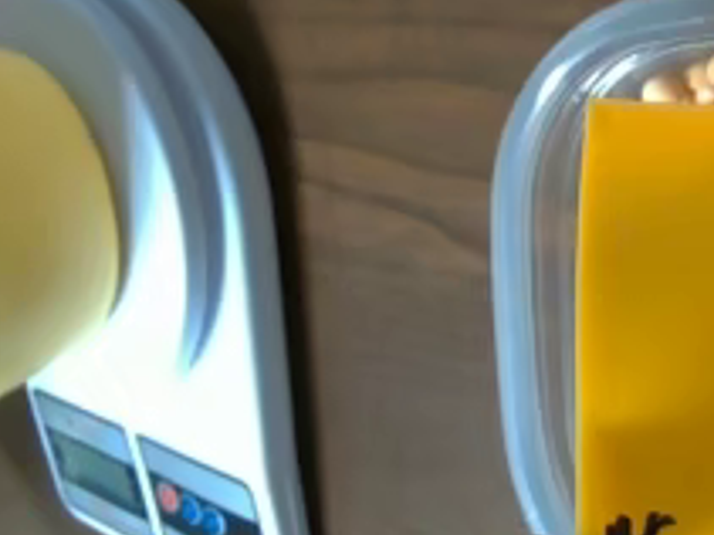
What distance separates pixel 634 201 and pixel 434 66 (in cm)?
18.4

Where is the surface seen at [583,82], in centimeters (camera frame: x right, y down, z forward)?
(3.6, -3.0, 17.3)

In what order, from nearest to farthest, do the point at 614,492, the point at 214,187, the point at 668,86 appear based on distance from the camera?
the point at 614,492 < the point at 668,86 < the point at 214,187

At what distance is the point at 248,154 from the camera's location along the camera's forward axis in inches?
13.26

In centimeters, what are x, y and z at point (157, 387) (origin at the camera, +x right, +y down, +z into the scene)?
(-6.3, 3.9, 37.7)

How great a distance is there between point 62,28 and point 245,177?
0.231 ft

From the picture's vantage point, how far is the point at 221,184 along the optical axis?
0.334 metres

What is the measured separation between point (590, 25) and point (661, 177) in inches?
2.28

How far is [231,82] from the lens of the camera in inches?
13.40

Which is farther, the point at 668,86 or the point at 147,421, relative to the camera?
the point at 147,421

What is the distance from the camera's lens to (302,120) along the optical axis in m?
0.335

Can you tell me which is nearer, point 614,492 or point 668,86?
point 614,492

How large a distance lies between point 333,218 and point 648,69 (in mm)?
173

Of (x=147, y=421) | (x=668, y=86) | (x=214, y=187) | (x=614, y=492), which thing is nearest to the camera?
(x=614, y=492)

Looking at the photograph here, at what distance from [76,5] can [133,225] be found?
67 mm

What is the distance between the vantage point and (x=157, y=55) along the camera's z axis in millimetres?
334

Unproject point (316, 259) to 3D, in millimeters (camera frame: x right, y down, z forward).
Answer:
(-11, -3, 347)

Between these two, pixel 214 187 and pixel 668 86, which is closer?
pixel 668 86

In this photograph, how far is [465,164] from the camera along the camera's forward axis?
0.291 m

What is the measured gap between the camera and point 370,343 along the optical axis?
337 mm

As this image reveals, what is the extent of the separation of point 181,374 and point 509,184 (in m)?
0.201

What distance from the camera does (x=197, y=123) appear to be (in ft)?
1.087

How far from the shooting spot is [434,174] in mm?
300
